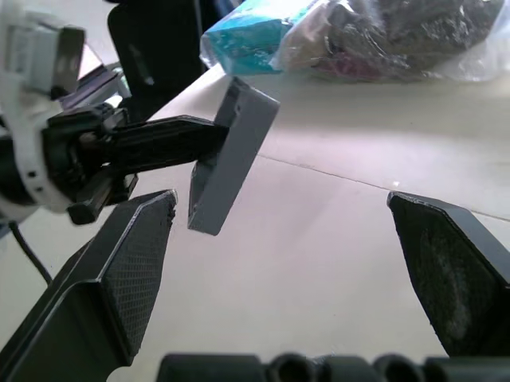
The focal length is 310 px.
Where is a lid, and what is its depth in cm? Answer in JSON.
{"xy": [236, 154], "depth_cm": 17.7}
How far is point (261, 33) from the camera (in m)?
0.491
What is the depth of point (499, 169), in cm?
24.4
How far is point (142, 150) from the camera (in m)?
0.189
